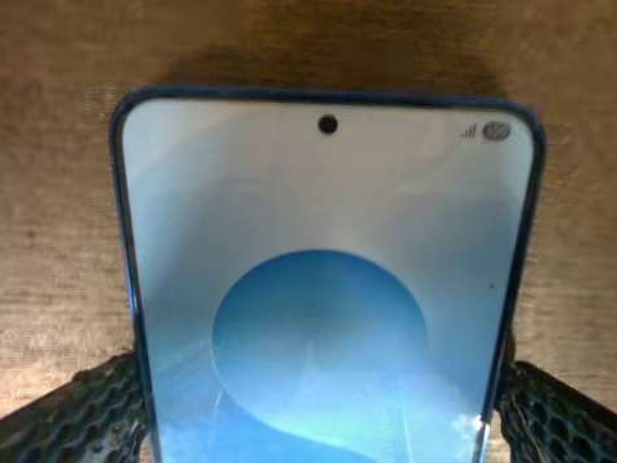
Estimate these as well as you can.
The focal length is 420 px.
Could you estimate how far point column 432, row 365 is from the camera? (in mm) No need to be exact. Tell me briefly.
=> 84 millimeters from the camera.
please estimate depth for point column 411, row 380
(in mm) No need to be exact. Tell me briefly.
=> I'd say 85 millimeters.
Depth of point column 210, row 374 from the viewer? (in mm) No need to be exact. Tell me briefly.
=> Maybe 87 millimeters.
Please tell me the depth of point column 482, row 196 as seen from the camera. (in mm) No need to be exact. Tell me briefly.
=> The camera is 71 millimeters from point column 482, row 196.
